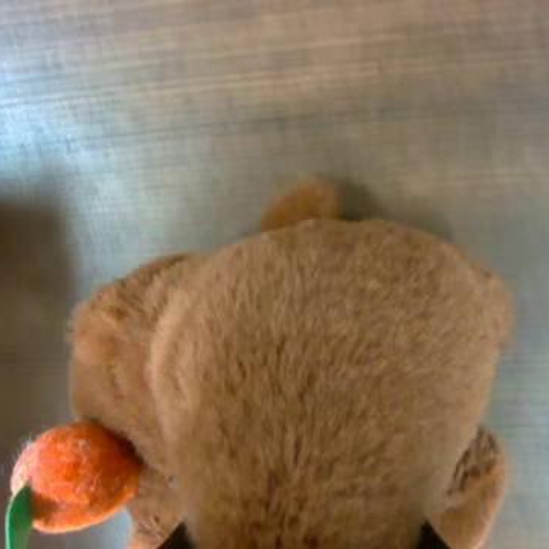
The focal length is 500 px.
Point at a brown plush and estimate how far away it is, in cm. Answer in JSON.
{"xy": [287, 353], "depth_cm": 8.2}
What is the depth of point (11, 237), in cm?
14.1
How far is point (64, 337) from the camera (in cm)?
14.6
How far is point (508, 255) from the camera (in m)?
0.130
